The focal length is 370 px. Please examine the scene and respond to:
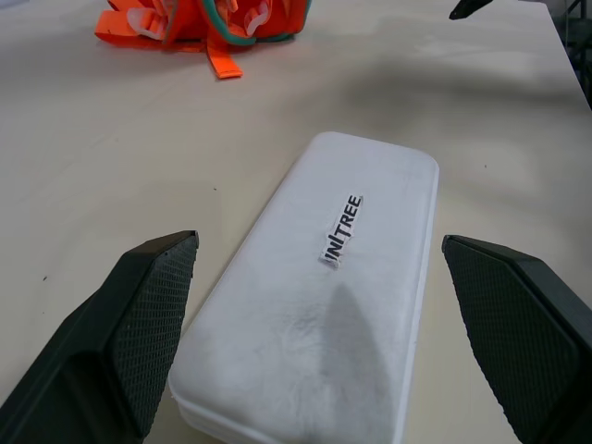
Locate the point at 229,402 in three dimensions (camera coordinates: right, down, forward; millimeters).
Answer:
(-20, 56, 112)

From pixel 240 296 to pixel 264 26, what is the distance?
1.073 ft

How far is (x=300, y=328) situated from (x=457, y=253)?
0.204ft

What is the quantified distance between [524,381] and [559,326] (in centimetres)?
1.4

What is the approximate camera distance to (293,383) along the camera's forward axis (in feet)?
0.384

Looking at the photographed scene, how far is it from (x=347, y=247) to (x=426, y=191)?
65 millimetres

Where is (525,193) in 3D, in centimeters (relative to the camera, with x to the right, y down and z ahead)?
(14.2, -1.8, 22.4)

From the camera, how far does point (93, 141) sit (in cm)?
25.8

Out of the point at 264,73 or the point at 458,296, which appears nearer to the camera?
the point at 458,296

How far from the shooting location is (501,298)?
0.248ft

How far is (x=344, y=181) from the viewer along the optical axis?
0.198 metres

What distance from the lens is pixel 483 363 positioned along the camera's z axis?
0.081 m

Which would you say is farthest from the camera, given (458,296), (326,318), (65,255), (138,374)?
(65,255)

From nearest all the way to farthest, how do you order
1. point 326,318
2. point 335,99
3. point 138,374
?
point 138,374
point 326,318
point 335,99

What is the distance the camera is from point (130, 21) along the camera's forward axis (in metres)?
0.349

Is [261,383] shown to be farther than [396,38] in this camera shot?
No

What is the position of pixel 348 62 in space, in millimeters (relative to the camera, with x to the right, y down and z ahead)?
(52, -160, 362)

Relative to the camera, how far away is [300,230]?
0.554 ft

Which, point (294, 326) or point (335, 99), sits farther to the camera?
point (335, 99)

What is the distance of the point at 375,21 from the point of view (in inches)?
17.85

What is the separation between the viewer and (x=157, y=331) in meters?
0.073

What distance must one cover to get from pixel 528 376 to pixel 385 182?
14.1 centimetres

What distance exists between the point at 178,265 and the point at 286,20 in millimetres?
357
